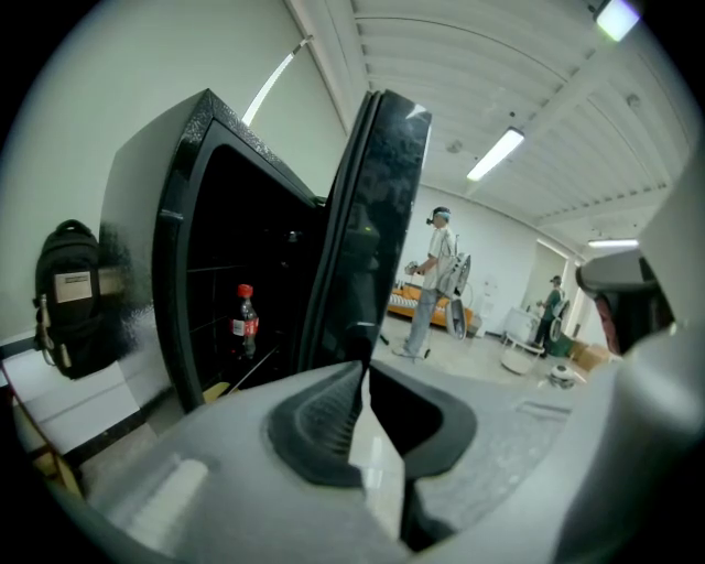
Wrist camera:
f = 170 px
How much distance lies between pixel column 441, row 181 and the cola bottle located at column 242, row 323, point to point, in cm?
around 402.0 cm
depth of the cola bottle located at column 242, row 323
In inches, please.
around 11.3 in
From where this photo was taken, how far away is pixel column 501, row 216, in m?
around 2.958 m
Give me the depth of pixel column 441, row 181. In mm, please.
around 2994 mm
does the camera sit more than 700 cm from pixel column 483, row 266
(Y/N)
N
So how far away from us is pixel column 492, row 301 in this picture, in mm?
around 3039 mm
